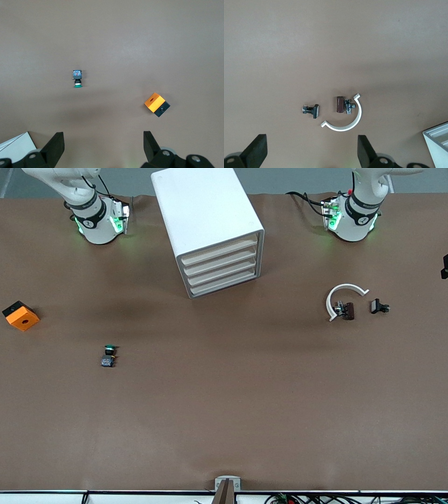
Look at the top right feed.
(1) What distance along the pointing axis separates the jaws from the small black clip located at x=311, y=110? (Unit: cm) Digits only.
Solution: 44.2
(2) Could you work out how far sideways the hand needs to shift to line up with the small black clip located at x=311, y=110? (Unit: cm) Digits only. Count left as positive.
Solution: +3.2
